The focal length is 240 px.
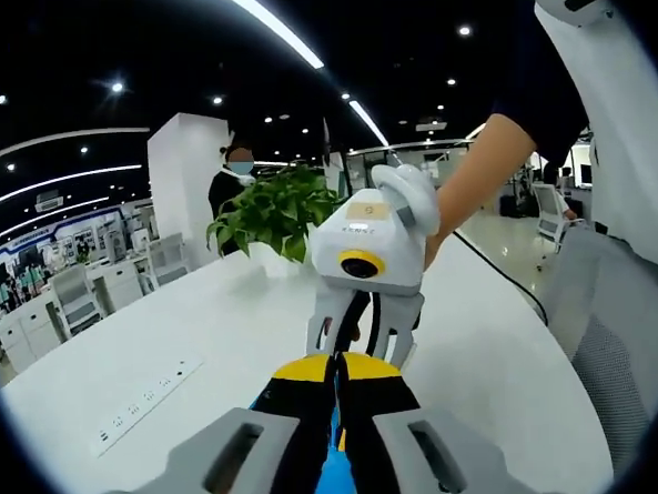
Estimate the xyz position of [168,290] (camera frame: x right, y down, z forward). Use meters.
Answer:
(-0.629, 0.167, 0.748)

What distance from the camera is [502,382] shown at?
0.617ft

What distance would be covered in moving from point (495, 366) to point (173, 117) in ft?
12.846

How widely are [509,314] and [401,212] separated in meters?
0.346

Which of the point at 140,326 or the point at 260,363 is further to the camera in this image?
the point at 140,326

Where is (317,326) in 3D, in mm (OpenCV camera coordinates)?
(-9, 62, 173)

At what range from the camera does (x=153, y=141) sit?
8.790 feet

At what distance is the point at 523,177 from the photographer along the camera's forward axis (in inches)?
148.76

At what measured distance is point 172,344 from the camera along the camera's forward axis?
15.05 inches

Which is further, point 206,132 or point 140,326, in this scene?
point 206,132

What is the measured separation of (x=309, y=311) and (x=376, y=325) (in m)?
0.334

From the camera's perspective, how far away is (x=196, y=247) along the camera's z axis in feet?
9.110

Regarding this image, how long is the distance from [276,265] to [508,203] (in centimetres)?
552.5

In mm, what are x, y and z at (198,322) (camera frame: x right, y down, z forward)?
(-315, 180, 478)

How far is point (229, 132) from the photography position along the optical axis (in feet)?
11.390

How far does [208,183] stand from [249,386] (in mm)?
3393

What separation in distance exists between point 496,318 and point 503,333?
46mm

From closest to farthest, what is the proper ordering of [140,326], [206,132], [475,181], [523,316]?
1. [475,181]
2. [523,316]
3. [140,326]
4. [206,132]

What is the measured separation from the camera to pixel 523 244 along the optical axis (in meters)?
2.694

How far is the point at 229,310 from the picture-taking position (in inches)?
20.94

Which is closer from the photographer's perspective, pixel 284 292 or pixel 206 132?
pixel 284 292

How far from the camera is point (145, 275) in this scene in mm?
1930

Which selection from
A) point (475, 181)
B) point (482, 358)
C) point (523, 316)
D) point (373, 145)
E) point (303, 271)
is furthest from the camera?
point (373, 145)
